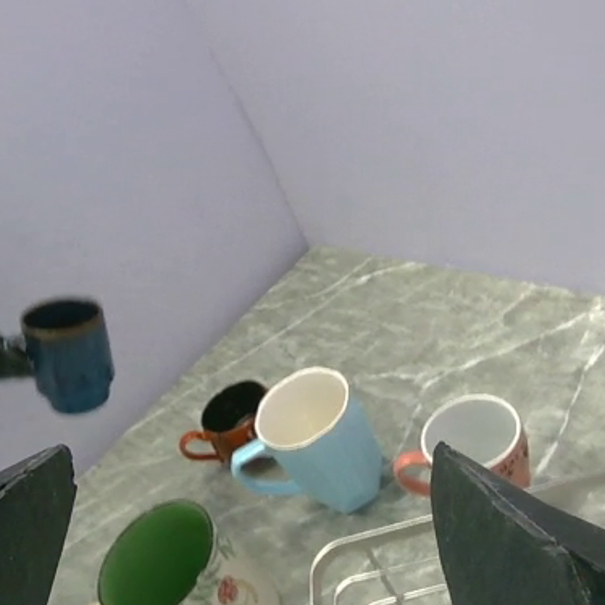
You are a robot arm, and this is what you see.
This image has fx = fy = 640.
Q1. Someone meant to say 'the left one' of the dark blue cup at (62, 329) and the light blue cup at (331, 431), as the camera sees them, but said 'the right one' by mistake. Which did they intend, the light blue cup at (331, 431) or the dark blue cup at (62, 329)?
A1. the dark blue cup

Q2. For someone standing across from the camera and looking straight back at it, is the dark blue cup at (62, 329) to the right or left of the light blue cup at (331, 431)?
A2. right

